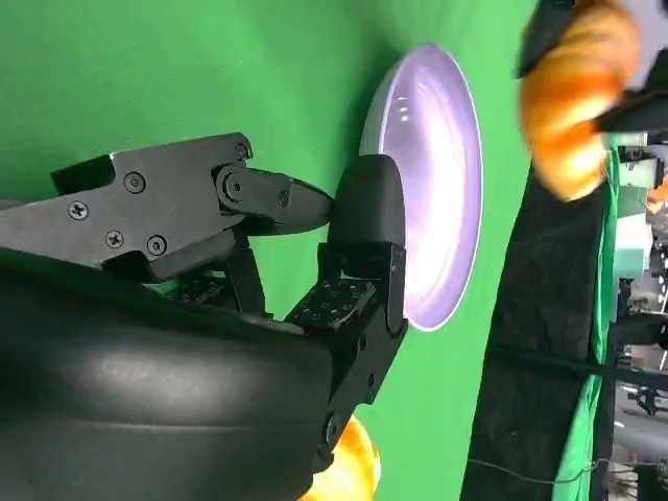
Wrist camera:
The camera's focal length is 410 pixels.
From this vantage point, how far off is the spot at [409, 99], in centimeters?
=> I'd estimate 30.1 centimeters.
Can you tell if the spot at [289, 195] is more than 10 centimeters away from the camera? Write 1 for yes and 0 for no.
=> 1
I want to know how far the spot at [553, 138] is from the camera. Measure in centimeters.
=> 22.5 centimeters or so.
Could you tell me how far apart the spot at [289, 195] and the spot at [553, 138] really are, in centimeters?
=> It comes to 17.3 centimeters.
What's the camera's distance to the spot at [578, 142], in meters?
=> Looks like 0.222 meters.
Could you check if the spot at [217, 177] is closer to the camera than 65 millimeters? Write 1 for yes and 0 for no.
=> 0
